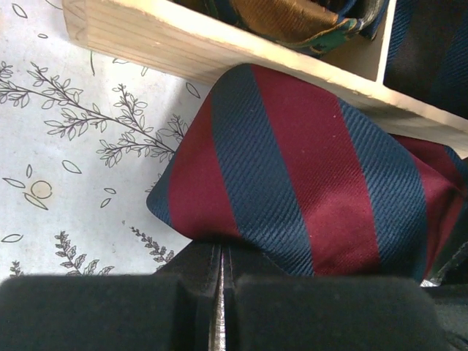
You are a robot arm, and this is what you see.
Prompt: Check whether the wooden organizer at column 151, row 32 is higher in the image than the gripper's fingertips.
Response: Yes.

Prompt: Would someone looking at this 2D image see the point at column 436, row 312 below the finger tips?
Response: Yes.

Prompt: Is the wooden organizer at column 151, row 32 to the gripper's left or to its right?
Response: The answer is left.

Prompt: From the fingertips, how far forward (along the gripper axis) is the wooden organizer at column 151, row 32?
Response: Estimated 1.9 centimetres.

